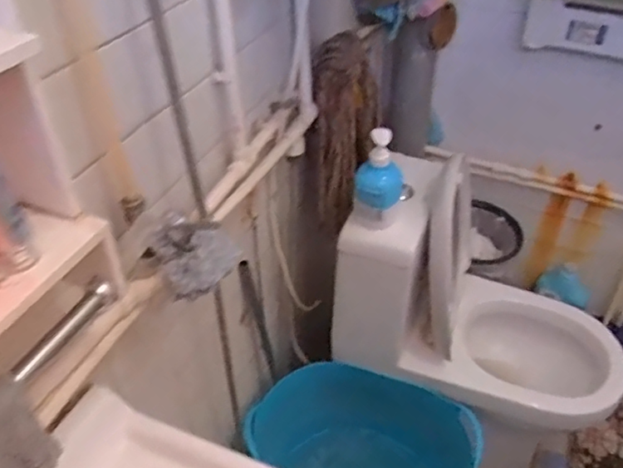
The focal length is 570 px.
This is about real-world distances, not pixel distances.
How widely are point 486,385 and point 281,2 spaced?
900 millimetres

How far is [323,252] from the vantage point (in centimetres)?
128.8

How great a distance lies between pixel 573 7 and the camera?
1.305m

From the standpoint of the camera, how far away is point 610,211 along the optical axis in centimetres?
160.2

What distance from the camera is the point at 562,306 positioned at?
1.387m

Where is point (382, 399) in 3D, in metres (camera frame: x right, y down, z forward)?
(0.163, 0.377, 1.297)

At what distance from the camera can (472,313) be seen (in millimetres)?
1502

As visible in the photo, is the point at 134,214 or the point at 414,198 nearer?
the point at 134,214

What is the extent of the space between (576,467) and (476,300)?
58.4cm

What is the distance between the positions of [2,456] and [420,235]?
0.853 metres

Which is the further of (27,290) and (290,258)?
(290,258)

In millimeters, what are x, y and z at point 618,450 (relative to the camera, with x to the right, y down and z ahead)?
(877, 619, 1587)

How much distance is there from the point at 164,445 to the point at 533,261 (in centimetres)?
138.7

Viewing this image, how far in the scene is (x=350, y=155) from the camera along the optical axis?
3.866 ft

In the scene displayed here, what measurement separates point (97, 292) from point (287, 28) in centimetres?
55.8

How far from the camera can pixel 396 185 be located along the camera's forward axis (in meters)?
1.072

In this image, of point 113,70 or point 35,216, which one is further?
point 113,70

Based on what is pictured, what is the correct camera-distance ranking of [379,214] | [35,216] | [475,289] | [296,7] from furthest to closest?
[475,289] > [379,214] > [296,7] > [35,216]

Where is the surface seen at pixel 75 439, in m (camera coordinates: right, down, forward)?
(-0.275, 0.239, 0.683)

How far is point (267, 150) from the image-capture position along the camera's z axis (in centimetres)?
104.7

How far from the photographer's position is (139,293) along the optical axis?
2.220ft

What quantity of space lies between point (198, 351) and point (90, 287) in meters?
0.449

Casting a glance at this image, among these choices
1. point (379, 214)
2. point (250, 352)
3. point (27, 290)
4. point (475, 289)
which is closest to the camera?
point (27, 290)
